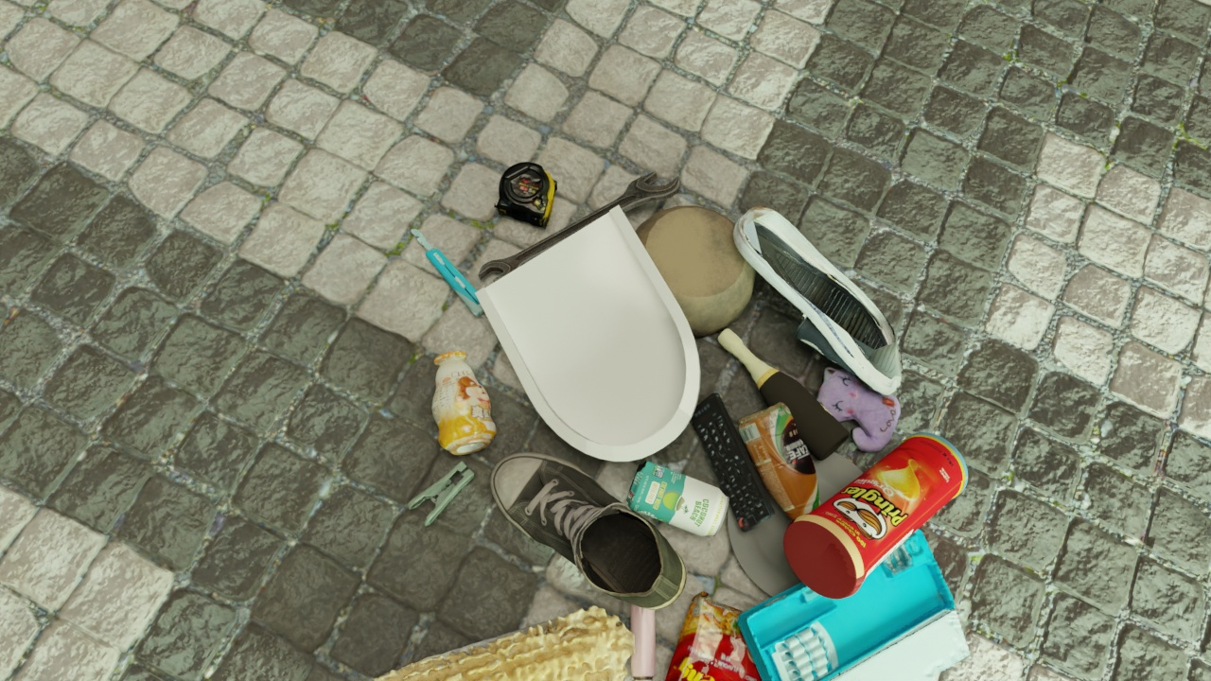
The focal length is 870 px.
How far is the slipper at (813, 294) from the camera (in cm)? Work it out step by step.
Opposite edges: (735, 224), (901, 383)
Physical size across the view ≈ 26.6 cm
Apparent size = √((901 − 735)² + (383 − 224)²) = 230 px
Distance = focal length × physical size / apparent size = 870 × 26.6 / 230 = 100.6 cm
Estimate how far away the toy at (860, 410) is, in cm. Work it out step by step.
Opposite edges: (818, 393), (894, 431)
Physical size across the view ≈ 9.8 cm
Apparent size = √((894 − 818)² + (431 − 393)²) = 85 px
Distance = focal length × physical size / apparent size = 870 × 9.8 / 85 = 100.3 cm
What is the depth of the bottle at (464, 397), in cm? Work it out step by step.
Opposite edges: (449, 352), (471, 454)
Physical size across the view ≈ 11.4 cm
Apparent size = √((471 − 449)² + (454 − 352)²) = 104 px
Distance = focal length × physical size / apparent size = 870 × 11.4 / 104 = 95.4 cm
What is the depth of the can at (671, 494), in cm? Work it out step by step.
Opposite edges: (632, 481), (725, 518)
Physical size across the view ≈ 10.7 cm
Apparent size = √((725 − 632)² + (518 − 481)²) = 100 px
Distance = focal length × physical size / apparent size = 870 × 10.7 / 100 = 93.1 cm
